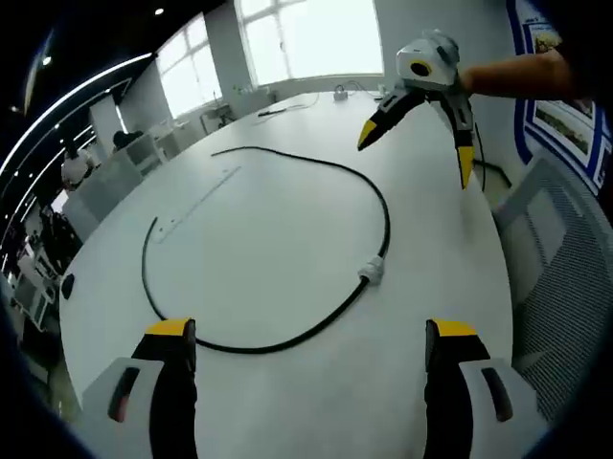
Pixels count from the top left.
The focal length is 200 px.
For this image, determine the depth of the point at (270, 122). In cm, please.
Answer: Approximately 85.9 cm.
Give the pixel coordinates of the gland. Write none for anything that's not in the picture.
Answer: (371, 269)
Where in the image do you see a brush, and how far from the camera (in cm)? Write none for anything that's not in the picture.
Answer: none
